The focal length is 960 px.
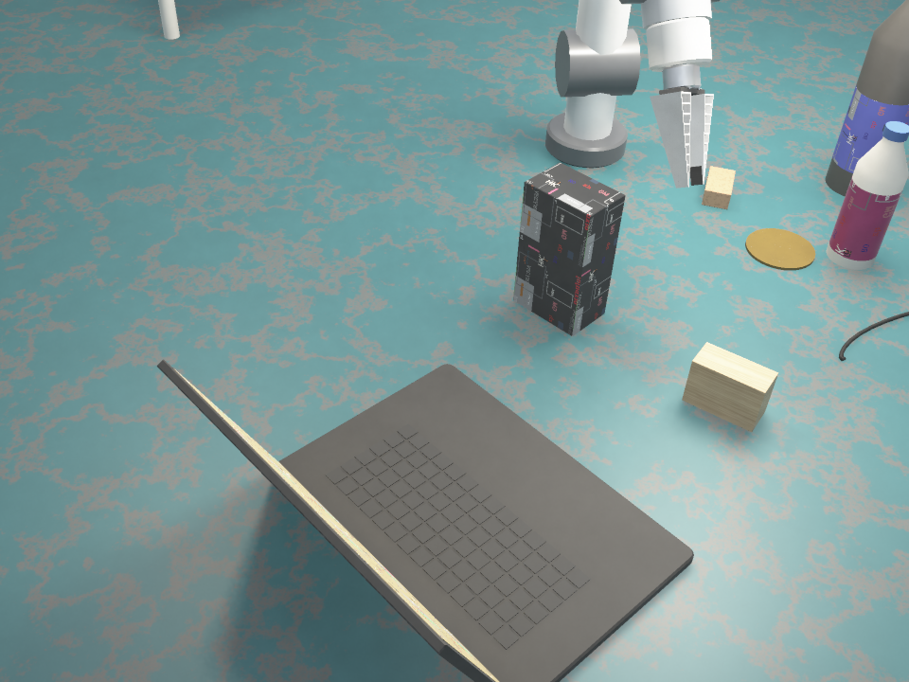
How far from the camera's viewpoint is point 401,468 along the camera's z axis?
99.5cm

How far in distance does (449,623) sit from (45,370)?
1.860 ft

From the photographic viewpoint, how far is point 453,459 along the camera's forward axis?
3.305ft

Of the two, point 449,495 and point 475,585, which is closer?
point 475,585

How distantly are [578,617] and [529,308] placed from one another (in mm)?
449

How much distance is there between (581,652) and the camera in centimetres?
84.4

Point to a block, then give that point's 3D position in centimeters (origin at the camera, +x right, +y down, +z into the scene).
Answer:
[729,386], at (30.0, 5.0, 105.2)

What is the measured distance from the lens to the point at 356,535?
3.051ft

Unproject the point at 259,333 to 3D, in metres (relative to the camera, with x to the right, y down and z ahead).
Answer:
(-0.235, -0.009, 1.165)

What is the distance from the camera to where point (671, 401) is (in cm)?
110.2

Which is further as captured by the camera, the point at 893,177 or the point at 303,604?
the point at 893,177

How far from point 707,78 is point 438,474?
1.064m

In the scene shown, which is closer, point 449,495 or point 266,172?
point 449,495

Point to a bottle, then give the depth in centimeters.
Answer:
(870, 201), 123.7 centimeters

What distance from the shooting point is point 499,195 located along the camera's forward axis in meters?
1.414

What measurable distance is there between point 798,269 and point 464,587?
0.694 meters

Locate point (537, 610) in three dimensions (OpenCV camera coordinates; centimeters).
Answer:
(7.5, 24.4, 87.3)

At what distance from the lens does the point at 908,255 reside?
1.335 meters

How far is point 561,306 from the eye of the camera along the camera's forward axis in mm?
1169
